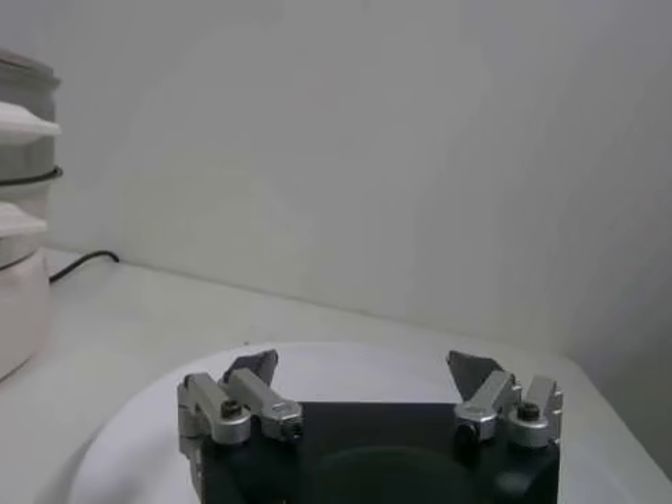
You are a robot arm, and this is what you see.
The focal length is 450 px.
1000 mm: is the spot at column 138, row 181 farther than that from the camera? no
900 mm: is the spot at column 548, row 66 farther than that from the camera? no
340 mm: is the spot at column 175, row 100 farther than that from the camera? yes
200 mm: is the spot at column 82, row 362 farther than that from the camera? yes
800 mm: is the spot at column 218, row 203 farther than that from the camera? no
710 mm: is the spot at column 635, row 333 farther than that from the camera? no
